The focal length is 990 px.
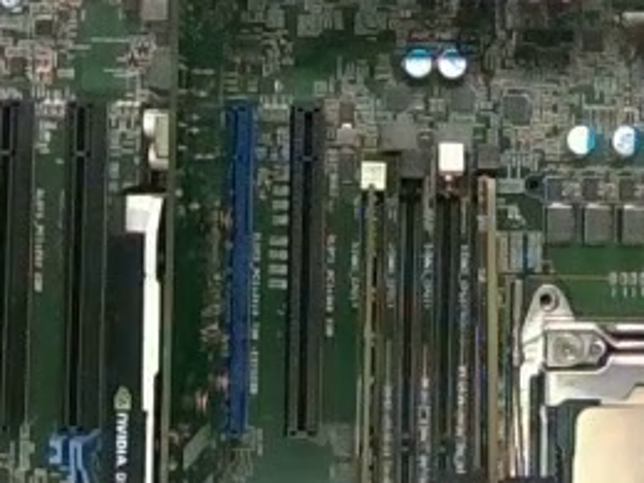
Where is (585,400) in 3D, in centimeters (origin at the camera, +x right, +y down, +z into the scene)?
(7.3, 4.3, 26.9)

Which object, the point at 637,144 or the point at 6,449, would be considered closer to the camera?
the point at 637,144

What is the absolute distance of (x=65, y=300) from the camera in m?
0.28

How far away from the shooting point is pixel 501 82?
27.1 centimetres

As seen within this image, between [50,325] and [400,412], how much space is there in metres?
0.10

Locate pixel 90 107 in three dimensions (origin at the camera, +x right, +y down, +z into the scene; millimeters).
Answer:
(-63, -37, 274)

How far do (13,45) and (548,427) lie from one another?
7.21 inches

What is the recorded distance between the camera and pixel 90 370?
11.02 inches

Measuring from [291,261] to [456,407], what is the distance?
2.41 inches

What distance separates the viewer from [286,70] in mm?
277

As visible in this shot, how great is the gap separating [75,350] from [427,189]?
0.11 meters

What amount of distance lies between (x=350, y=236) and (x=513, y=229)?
46 mm

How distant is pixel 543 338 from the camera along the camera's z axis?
0.27 metres

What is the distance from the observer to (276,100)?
0.910 ft

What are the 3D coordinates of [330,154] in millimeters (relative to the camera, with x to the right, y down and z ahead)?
(3, -25, 276)

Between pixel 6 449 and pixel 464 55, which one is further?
pixel 6 449

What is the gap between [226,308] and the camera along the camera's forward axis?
0.26m

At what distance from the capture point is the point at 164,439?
21.1 cm

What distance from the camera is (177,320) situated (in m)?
0.21
